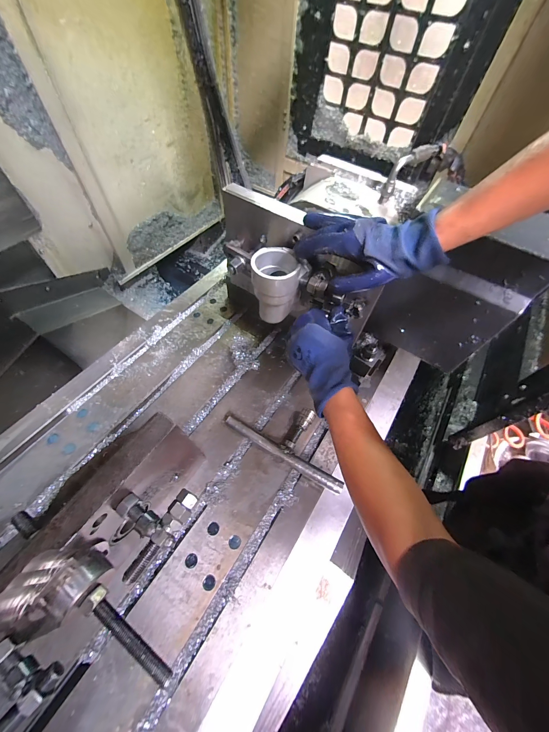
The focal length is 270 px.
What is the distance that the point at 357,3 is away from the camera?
801 millimetres

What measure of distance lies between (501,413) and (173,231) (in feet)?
4.621

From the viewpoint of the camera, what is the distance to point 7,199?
2.255ft

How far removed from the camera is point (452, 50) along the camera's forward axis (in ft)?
2.516

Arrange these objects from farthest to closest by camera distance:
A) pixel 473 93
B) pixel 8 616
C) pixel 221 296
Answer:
pixel 473 93
pixel 221 296
pixel 8 616

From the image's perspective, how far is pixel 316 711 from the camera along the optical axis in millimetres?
650

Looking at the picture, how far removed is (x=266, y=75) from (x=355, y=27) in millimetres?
359

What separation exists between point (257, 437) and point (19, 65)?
3.507ft

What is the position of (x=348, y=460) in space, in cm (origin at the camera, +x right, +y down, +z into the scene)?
(8.6, 11.0, 31.0)

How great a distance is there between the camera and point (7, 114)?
2.251 feet

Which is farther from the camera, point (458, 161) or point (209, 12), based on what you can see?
point (209, 12)

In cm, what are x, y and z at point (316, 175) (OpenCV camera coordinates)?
(7.8, -35.3, 49.7)

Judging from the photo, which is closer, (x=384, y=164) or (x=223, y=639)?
(x=223, y=639)

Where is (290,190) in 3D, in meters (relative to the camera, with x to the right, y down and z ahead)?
(0.036, -0.382, 0.582)

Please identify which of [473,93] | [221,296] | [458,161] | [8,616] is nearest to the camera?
[8,616]

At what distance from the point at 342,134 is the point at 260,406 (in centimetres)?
113.8

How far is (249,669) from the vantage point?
50.3 cm

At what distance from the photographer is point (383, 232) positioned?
326mm

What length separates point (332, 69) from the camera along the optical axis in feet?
3.061

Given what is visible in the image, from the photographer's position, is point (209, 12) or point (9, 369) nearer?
point (9, 369)

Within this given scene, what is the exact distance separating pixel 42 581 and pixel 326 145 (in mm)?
1462

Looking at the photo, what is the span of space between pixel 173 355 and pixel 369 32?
1.161 m

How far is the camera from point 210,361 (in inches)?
23.83
